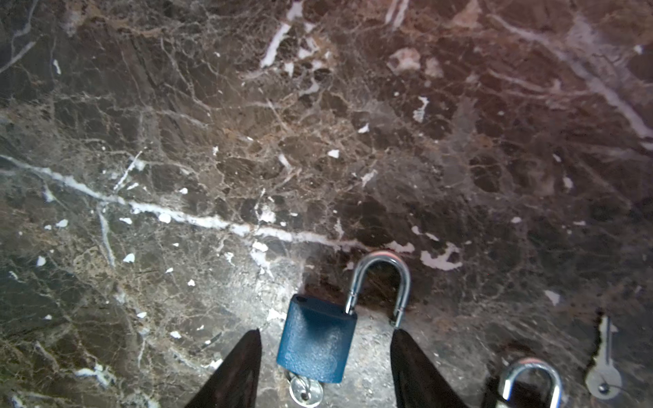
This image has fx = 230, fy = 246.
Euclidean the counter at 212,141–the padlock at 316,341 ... 0.122 meters.
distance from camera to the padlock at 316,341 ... 0.120 meters.
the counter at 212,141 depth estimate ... 0.137 meters.
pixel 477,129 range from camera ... 0.119 meters.
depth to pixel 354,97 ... 0.126 meters.
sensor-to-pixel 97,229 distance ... 0.150 meters.
